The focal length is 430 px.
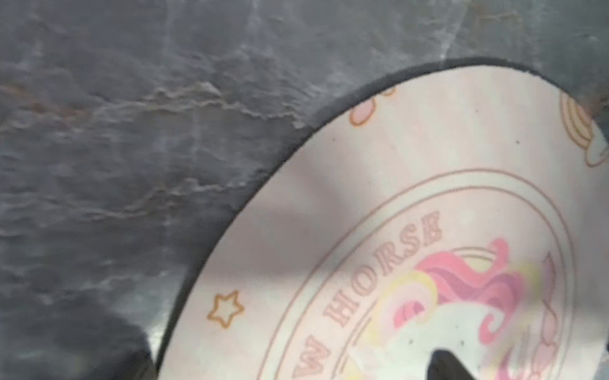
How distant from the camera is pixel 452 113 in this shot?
0.374ft

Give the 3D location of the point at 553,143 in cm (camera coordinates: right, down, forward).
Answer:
(7.7, -1.4, 13.8)

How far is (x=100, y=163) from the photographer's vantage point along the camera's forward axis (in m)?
0.081

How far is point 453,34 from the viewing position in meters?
0.110

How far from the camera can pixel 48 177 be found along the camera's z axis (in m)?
0.078

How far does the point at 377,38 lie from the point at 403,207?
4.2 centimetres

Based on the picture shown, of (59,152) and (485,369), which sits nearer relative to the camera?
(59,152)

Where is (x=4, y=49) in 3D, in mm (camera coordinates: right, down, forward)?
(-51, -22, 68)

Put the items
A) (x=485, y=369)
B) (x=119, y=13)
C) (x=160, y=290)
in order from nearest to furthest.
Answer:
(x=119, y=13) → (x=160, y=290) → (x=485, y=369)

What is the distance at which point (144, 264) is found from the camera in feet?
0.302

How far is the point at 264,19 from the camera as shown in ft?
0.283

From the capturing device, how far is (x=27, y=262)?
8.1cm

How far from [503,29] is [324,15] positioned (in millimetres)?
56

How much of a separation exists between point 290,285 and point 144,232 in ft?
0.121

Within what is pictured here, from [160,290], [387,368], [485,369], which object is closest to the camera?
[160,290]

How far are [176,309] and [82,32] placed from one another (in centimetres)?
5.8

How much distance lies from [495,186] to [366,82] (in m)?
0.054

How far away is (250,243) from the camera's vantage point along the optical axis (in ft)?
0.324

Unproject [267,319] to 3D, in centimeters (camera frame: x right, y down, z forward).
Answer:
(-0.9, 2.8, 10.6)

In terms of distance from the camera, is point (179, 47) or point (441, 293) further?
point (441, 293)

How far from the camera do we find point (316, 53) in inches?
3.70

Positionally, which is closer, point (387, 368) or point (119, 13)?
point (119, 13)

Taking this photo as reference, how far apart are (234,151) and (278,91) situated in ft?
0.051
